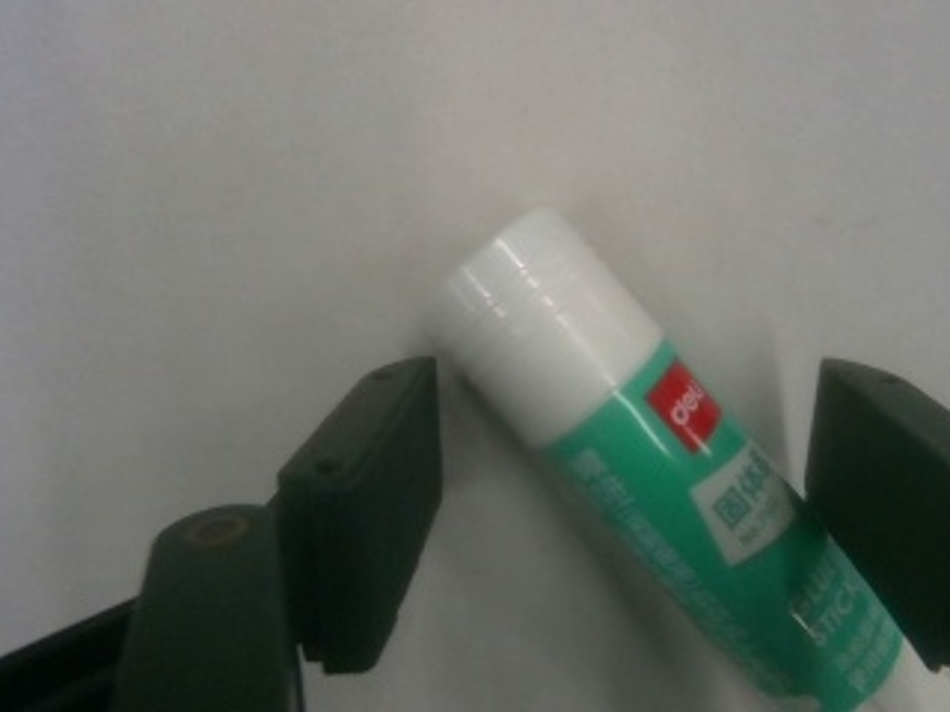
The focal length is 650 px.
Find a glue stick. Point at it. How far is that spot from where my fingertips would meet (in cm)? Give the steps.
Where the fingertips would meet: at (617, 393), depth ≈ 11.2 cm
Glue stick: at (547, 333), depth ≈ 8.4 cm
Ahead = object depth - fingertip depth = 8.4 - 11.2 = -2.8 cm
Right of the fingertips ≈ -1.1 cm
Down from the fingertips ≈ -0.9 cm
Distance = sqrt(ahead^2 + right^2 + down^2) = sqrt((-2.8)^2 + (-1.1)^2 + (-0.9)^2) = 3.1 cm
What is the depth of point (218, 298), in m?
0.103
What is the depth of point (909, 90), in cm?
11.8
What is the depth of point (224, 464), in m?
0.103
